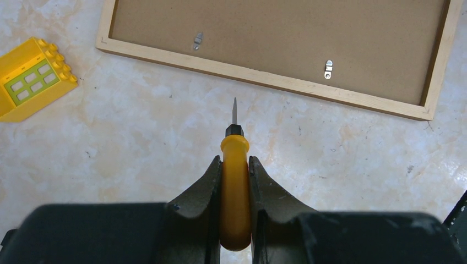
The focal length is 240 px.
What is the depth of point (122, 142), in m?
0.320
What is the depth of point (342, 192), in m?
0.318
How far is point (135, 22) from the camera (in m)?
0.310
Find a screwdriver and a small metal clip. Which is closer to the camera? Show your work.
Screwdriver: pixel (235, 221), depth ≈ 10.0 cm
Small metal clip: pixel (198, 38), depth ≈ 30.8 cm
Compare the depths: 10.0 < 30.8
Closer to the camera: screwdriver
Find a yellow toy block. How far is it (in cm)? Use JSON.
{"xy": [38, 79], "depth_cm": 31.8}
